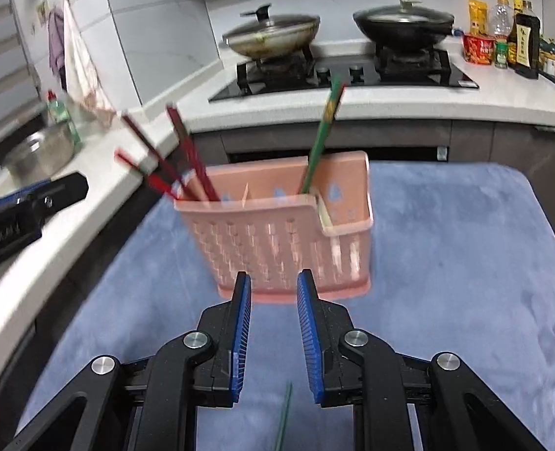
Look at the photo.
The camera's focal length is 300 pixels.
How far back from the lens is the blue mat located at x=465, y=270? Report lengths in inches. About 12.7 in.
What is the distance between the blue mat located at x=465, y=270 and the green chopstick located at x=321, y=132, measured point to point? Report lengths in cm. About 24.8 cm.
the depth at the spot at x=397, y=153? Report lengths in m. About 0.700 m.
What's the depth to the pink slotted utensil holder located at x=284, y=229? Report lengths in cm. About 27.7 cm.
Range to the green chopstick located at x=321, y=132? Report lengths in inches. About 10.2 in.
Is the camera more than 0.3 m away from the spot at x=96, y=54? Yes.
